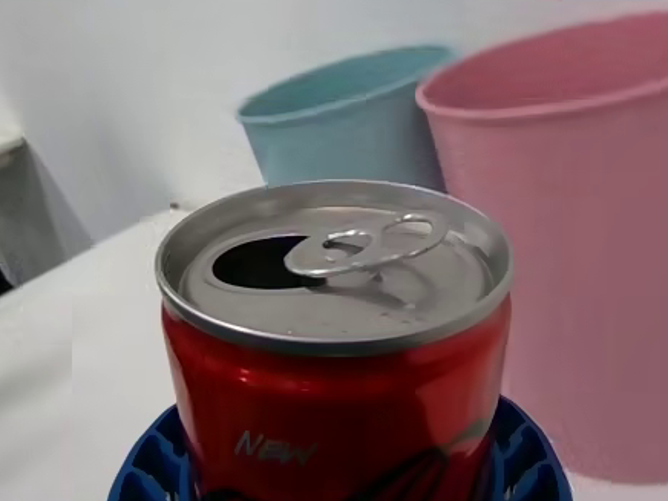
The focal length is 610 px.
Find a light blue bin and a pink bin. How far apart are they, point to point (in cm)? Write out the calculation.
Light blue bin: pixel (365, 117), depth ≈ 35.6 cm
Pink bin: pixel (601, 169), depth ≈ 24.6 cm
Difference in the image plane ≈ 9.8 cm
Depth difference = 35.6 − 24.6 = 11.0 cm
Straight-line distance = √(difference in the image plane² + depth difference²) = √(9.8² + 11.0²) = 14.7 cm
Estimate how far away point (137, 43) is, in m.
0.838
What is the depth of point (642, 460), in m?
0.312
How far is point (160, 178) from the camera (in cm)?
99.8
